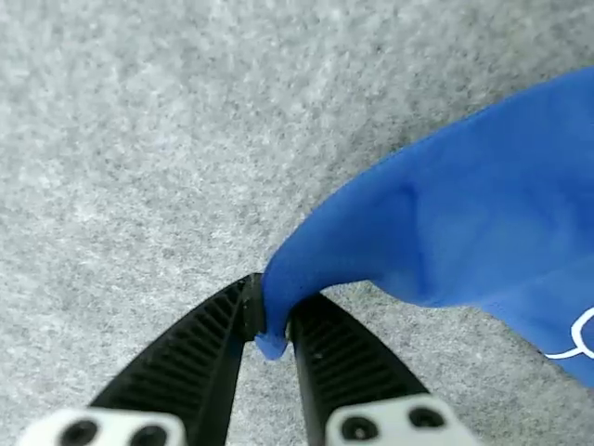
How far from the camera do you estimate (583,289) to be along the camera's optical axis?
0.16m

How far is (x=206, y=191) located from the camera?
0.484ft

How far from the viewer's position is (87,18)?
0.12 metres

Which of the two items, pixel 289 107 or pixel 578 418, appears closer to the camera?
pixel 289 107

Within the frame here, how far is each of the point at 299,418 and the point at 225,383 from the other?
0.11 meters

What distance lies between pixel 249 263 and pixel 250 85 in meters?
0.07

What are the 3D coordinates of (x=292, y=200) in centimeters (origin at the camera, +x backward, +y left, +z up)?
(-14.9, -0.2, 0.6)

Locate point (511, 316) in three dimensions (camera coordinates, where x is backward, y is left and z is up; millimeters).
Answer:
(-171, -91, -40)

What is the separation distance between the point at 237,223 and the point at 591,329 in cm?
14.2

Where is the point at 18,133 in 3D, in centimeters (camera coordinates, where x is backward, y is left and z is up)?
(-13.8, 8.8, 2.7)

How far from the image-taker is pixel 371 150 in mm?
141

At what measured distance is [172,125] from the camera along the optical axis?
0.450ft

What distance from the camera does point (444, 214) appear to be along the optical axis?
0.15 meters

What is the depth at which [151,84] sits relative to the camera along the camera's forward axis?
0.13m

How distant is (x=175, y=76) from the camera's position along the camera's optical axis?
0.13 meters

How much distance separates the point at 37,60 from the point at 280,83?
0.243ft

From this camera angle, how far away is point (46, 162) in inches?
5.61

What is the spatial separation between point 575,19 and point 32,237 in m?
0.19

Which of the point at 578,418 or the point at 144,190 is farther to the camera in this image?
the point at 578,418

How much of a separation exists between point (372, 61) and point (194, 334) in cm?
9.4
